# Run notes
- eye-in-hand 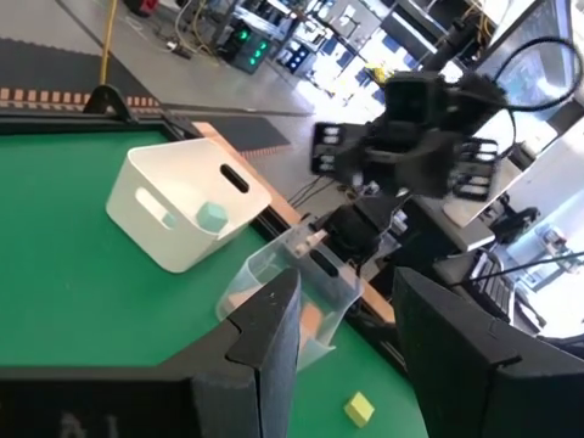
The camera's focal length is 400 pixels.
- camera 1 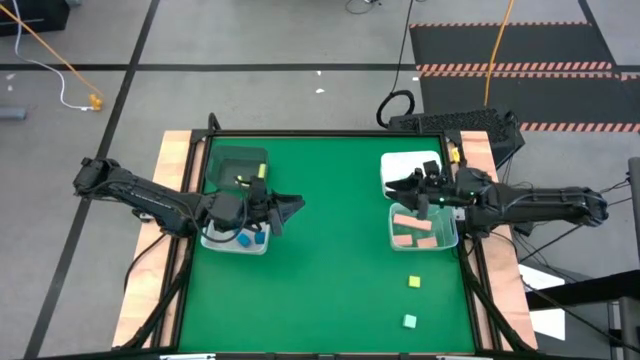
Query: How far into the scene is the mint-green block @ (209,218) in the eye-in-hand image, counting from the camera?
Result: around 55cm
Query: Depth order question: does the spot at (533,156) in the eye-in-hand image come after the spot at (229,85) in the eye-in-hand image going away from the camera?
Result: nope
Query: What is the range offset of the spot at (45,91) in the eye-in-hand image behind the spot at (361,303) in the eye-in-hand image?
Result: around 138cm
